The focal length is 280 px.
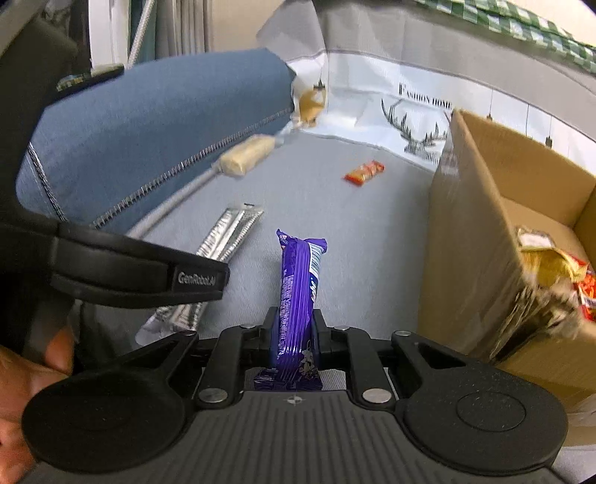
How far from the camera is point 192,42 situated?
0.706 meters

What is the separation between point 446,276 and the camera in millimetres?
175

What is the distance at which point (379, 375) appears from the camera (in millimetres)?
65

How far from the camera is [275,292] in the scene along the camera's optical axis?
23.0cm

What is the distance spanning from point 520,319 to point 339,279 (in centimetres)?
17.8

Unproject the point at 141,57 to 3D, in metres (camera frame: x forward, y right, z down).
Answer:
(0.564, -0.442, -0.554)

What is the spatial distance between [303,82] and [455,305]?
516 millimetres

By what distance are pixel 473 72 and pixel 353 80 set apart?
0.285m

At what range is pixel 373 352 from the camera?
7.8 cm

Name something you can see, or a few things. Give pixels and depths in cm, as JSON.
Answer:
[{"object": "orange snack pack", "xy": [363, 172], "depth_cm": 38.1}, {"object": "purple snack bar", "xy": [296, 294], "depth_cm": 14.4}, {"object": "open cardboard box", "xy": [473, 238], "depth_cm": 13.6}, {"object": "pale wrapped snack", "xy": [246, 156], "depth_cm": 38.0}, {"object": "blue cushion", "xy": [149, 130], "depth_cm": 25.1}]

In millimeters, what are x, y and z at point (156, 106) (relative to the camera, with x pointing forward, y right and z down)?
(251, -154, -159)

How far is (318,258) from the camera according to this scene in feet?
0.566

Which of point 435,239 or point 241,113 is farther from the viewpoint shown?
point 241,113

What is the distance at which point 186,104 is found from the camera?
11.40 inches

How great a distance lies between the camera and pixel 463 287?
0.443 ft

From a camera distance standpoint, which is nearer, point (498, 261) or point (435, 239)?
point (498, 261)

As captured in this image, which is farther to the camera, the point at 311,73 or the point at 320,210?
the point at 311,73

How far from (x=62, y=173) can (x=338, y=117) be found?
55.0cm
